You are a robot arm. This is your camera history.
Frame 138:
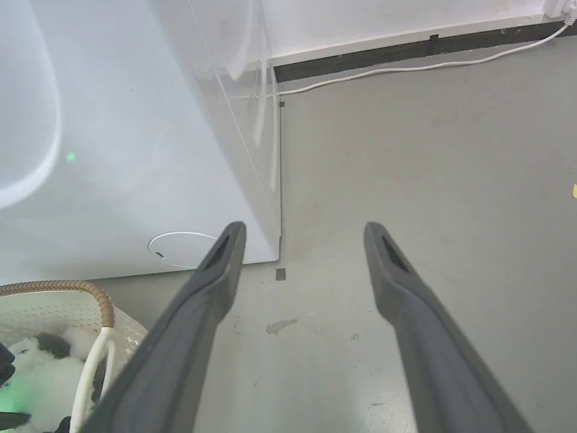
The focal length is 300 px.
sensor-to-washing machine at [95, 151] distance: 10.2 in
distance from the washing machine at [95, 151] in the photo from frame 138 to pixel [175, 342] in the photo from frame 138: 10.0 in
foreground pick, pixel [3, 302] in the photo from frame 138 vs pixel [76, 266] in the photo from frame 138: Pixel [3, 302] in the photo from frame 138
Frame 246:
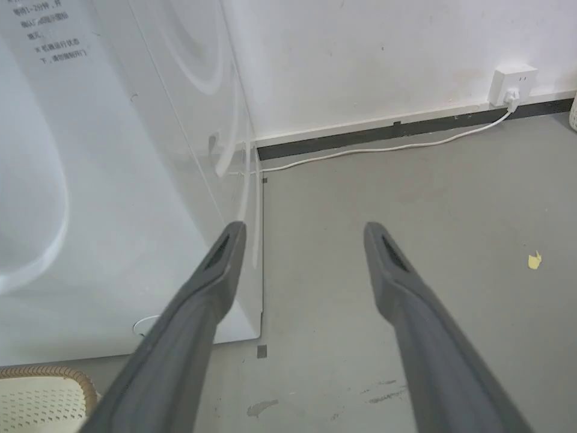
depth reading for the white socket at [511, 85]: 28.3 in
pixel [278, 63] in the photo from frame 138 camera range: 29.1 in
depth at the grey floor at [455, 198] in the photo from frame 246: 25.4 in
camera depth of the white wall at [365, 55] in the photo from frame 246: 26.6 in
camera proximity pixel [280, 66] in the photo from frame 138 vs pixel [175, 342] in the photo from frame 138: Pixel [175, 342] in the photo from frame 138
